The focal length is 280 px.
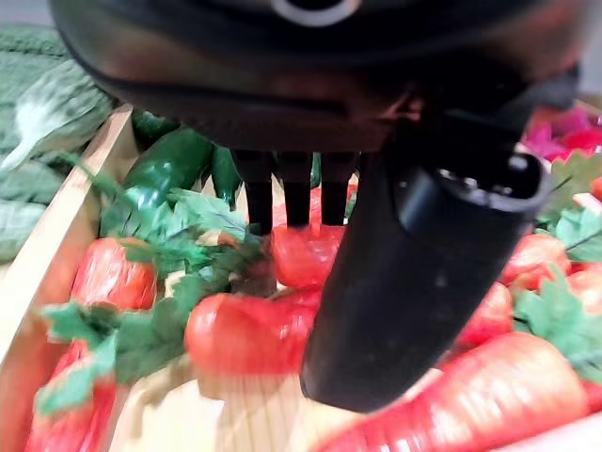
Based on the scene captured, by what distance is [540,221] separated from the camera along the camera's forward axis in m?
0.226

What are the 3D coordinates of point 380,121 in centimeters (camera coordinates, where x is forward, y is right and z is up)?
(5.5, 1.2, 2.3)

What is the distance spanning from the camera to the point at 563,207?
0.232 meters

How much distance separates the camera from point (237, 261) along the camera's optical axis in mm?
156

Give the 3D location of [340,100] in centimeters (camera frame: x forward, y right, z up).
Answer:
(5.0, 0.4, 2.4)

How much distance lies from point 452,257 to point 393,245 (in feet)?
0.035

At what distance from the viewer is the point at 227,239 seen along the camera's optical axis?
164mm

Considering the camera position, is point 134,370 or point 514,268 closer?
point 134,370

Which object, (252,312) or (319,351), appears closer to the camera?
(319,351)

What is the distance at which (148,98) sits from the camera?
0.171ft

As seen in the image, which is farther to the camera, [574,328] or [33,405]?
[574,328]

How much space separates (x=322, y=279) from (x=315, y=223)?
2.9 cm

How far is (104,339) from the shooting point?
4.55 inches

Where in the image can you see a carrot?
[245,330]

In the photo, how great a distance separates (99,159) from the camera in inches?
7.10

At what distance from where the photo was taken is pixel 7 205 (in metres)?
0.172

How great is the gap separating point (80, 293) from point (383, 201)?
14.9 cm

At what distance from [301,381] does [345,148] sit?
73 mm
